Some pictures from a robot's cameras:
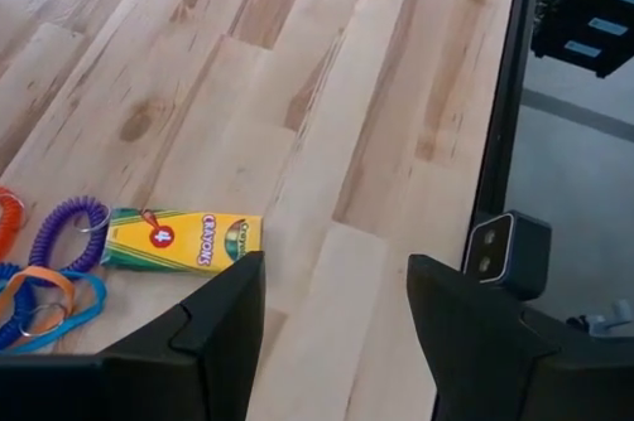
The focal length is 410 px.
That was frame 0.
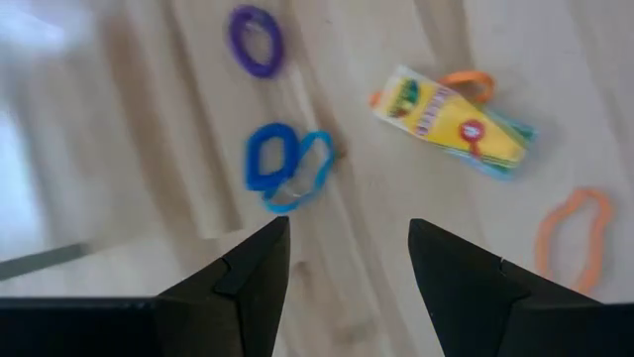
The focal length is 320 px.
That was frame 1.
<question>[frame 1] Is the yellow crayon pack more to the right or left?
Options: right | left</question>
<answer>right</answer>
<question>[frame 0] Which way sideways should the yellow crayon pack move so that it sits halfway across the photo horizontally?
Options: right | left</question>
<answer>right</answer>
